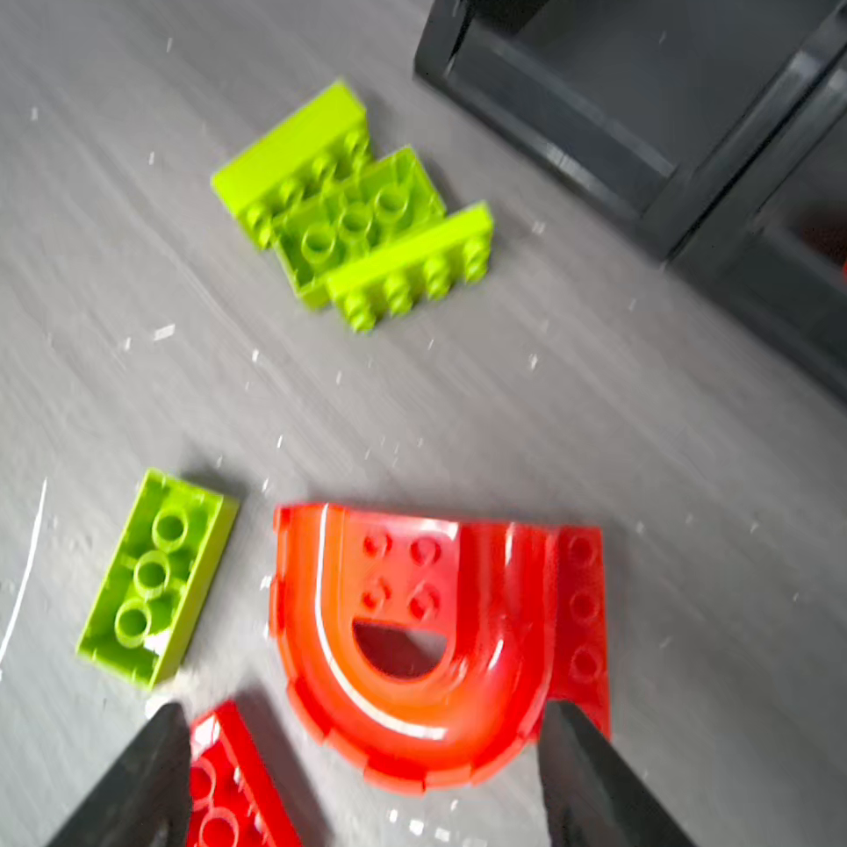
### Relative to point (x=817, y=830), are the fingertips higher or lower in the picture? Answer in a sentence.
In the picture, the fingertips appear higher than point (x=817, y=830).

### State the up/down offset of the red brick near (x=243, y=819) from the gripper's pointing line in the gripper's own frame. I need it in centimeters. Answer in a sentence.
In the gripper frame, the red brick near (x=243, y=819)'s up/down displacement from the approach line is 11.5 cm down.

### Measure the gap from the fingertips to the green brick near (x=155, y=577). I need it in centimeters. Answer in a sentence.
The distance separating the green brick near (x=155, y=577) from the fingertips is 14.9 cm.

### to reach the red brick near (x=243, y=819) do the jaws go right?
no

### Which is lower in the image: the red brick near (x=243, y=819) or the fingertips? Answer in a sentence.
In the image, the red brick near (x=243, y=819) appears lower than the fingertips.

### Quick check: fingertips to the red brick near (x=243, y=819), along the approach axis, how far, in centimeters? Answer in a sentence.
The forward distance from the fingertips along the approach axis to the red brick near (x=243, y=819) is 5.1 cm.

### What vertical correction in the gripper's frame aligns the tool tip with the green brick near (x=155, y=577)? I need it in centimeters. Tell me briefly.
Shift 6.6 cm down.

